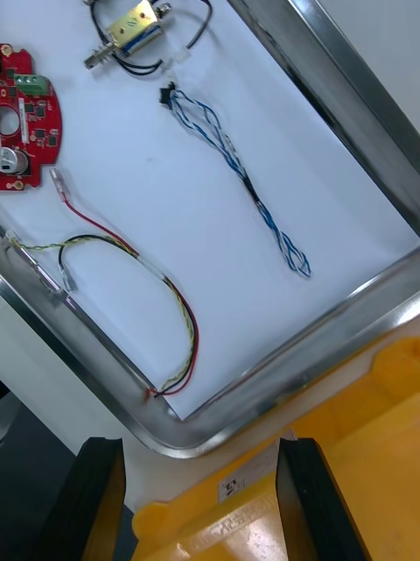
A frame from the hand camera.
(1) Estimate depth: pixel [229, 156]. Tell me briefly.
Solution: 8.9 inches or so.
(2) Camera distance of the shiny rectangular metal tray near [350, 96]? Answer in a sentence.
Solution: Its depth is about 7.5 inches.
(3) Find the distance between pixel [164, 131] and the camera. Tell me briefly.
Solution: 8.9 inches, roughly.
(4) I'd like the distance from the camera to pixel [93, 83]. Tell me briefly.
Solution: 8.8 inches, roughly.
(5) Can you tell how far pixel [387, 278] is from the camera? Tell me briefly.
Solution: 9.0 inches or so.
